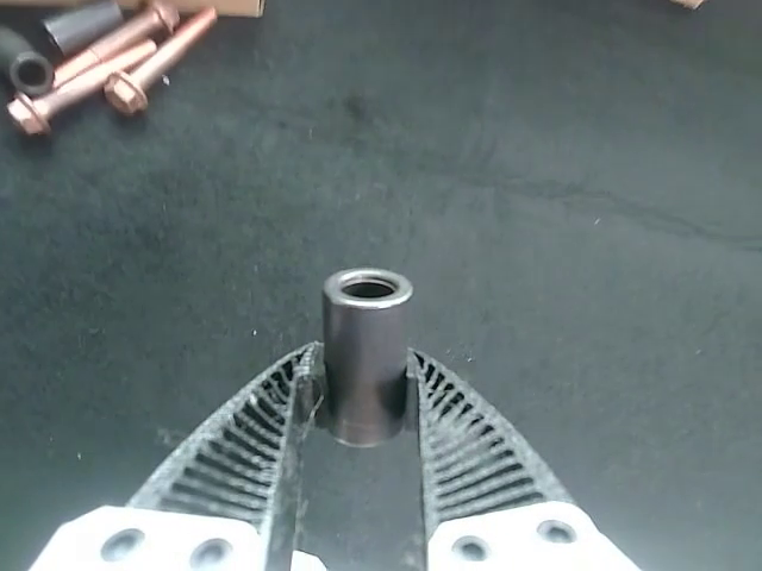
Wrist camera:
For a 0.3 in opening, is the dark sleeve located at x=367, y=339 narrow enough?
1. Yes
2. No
2
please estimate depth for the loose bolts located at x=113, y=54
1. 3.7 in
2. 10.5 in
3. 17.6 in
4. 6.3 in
2
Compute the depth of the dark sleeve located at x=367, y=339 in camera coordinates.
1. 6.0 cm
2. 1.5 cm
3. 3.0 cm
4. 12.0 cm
4
